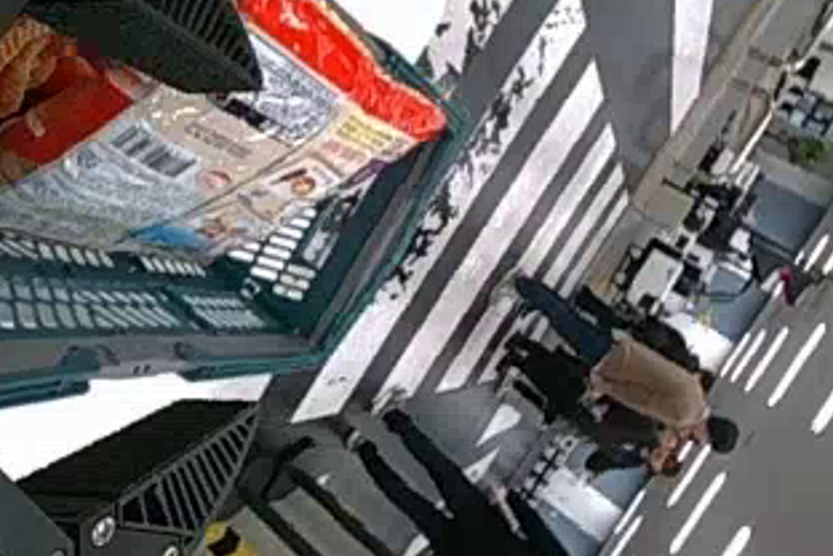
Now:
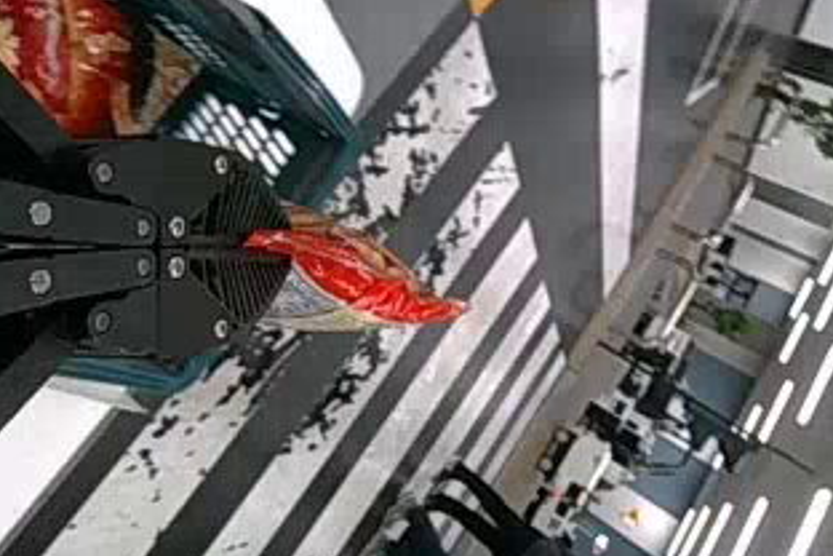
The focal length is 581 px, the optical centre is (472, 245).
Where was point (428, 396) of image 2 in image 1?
[497, 242]
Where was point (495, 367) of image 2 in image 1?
[560, 210]
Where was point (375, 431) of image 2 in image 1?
[450, 276]
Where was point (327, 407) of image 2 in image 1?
[404, 261]
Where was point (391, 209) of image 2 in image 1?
[454, 66]
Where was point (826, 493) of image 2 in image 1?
out of view
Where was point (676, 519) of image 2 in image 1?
[732, 342]
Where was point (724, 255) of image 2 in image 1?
[805, 78]
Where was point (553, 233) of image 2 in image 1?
[621, 71]
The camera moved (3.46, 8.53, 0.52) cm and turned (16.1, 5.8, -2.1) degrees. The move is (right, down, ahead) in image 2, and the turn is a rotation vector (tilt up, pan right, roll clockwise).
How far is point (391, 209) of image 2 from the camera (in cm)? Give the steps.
Same point in image 1: (454, 66)
Lens distortion: small
Corrected for the turn = (454, 66) rotated by (-16.1, -5.8, 2.1) degrees = (400, 232)
Shift in y = 232 - 209 = 23 px
Pixels from centre = 232 - 245 = -13 px
Depth = (focal length * move down - pixels from centre * move ahead) / shift = (581 * 8.53 - (-13) * 0.52) / 23 = (4955.93 - (-6.76)) / 23 = 4962.69 / 23 = 215.8 cm
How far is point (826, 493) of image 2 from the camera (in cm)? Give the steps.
Same point in image 1: out of view, so can't triangulate
Depth by eye: about 525.8 cm
